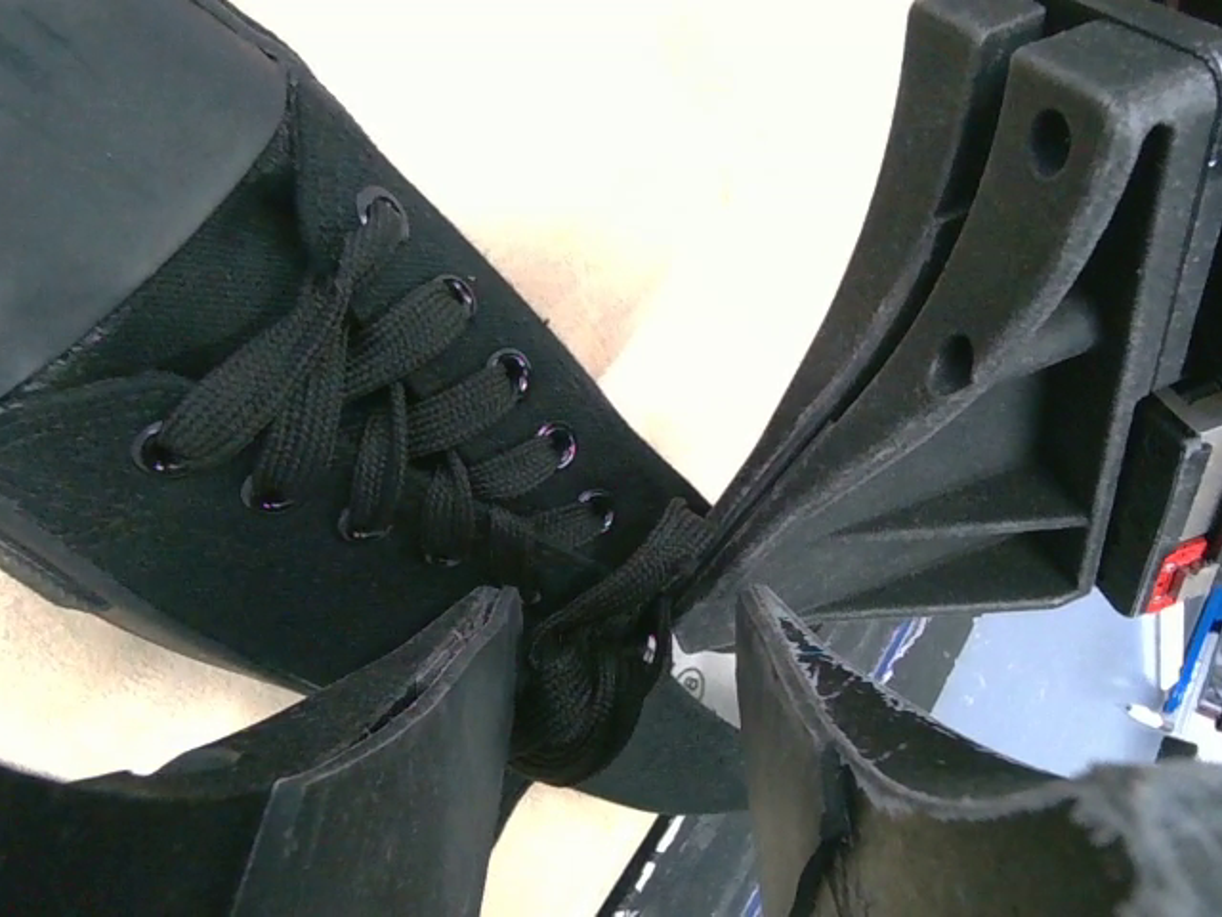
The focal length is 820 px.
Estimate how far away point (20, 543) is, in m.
0.115
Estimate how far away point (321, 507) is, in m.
0.133
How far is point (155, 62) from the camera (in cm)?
10.6
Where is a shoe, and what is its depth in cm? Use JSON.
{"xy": [214, 390], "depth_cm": 11.3}
